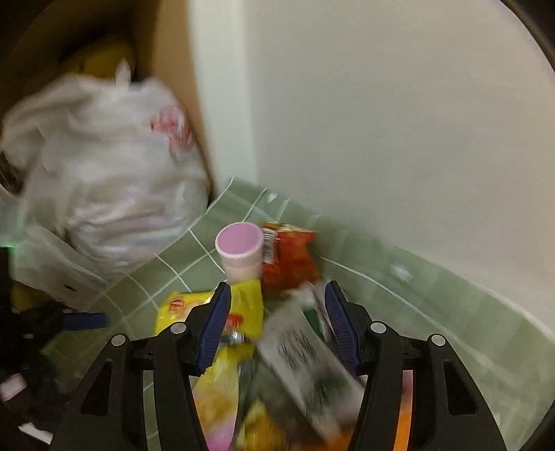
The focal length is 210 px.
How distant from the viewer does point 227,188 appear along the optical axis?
261mm

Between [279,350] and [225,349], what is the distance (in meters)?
0.05

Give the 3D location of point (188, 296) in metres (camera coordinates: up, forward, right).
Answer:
(-0.070, 0.214, -0.099)

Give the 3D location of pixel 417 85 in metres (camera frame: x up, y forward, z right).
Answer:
(0.104, 0.099, 0.098)

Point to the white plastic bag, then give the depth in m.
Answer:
(104, 180), 0.141 m

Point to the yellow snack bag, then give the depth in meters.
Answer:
(243,305), 0.185 meters

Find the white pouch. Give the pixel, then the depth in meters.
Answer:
(302, 350), 0.150 meters

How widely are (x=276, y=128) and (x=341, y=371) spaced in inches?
9.75

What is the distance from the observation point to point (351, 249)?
21.2 centimetres

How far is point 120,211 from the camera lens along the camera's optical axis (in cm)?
16.2

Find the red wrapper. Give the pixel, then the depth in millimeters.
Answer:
(290, 260), 208 millimeters

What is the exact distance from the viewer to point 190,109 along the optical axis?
201mm

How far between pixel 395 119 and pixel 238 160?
196mm

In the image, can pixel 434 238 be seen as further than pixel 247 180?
No

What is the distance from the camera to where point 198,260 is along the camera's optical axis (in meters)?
0.26

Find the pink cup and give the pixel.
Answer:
(239, 250)

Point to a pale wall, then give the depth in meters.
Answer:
(399, 121), 0.127 meters

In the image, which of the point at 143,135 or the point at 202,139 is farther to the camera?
the point at 202,139

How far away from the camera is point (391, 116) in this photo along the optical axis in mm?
129

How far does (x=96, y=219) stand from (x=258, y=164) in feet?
0.71

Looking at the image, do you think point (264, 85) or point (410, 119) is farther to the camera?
point (264, 85)

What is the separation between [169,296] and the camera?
224mm

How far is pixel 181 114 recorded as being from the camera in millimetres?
193
